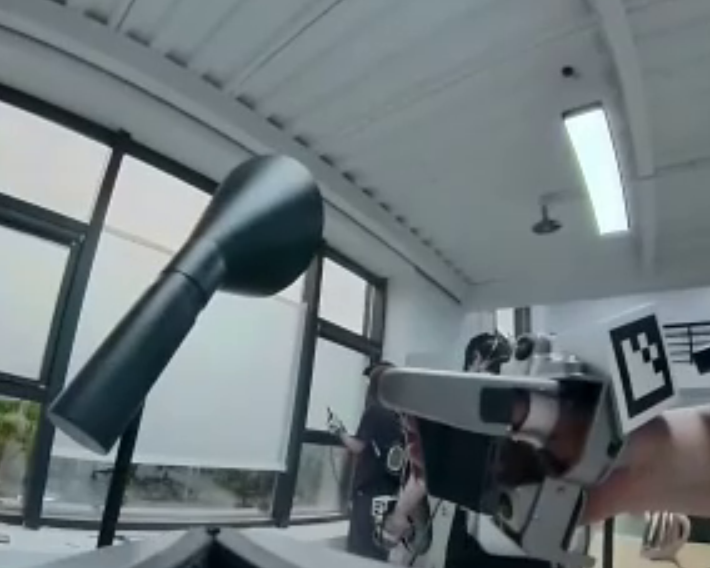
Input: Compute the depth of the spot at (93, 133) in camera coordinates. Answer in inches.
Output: I'd say 68.0 in.
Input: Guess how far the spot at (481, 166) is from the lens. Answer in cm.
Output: Depth: 269.9 cm.
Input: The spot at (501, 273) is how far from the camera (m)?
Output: Its depth is about 4.164 m.
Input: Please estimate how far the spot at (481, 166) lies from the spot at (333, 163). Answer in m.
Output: roughly 0.994 m
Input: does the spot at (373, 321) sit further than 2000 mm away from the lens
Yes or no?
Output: yes
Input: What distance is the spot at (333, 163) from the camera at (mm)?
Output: Close to 2708 mm.
